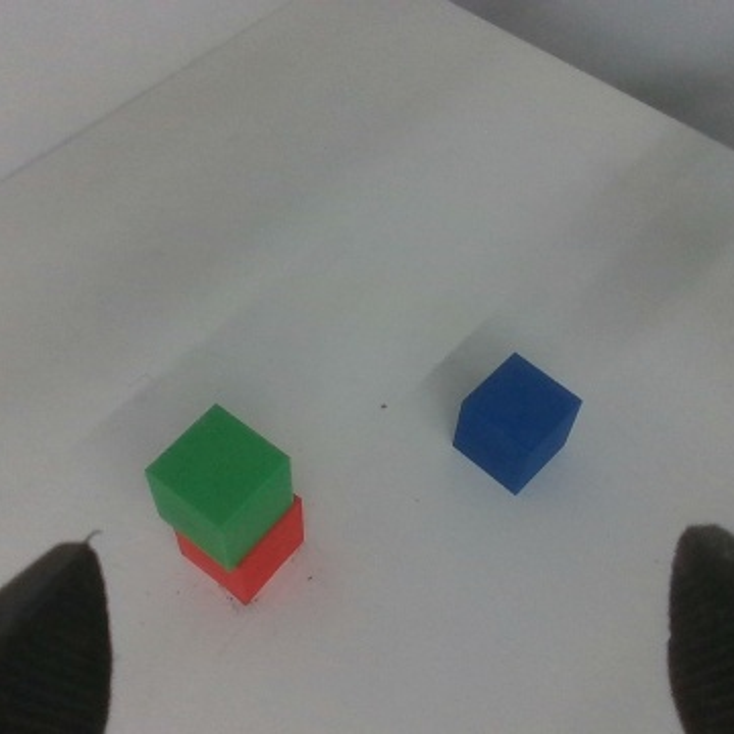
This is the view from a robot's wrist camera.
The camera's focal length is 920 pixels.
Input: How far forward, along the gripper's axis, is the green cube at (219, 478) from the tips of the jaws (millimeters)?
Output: About 290 millimeters, forward only.
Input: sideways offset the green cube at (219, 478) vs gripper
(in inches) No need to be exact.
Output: 3 inches left.
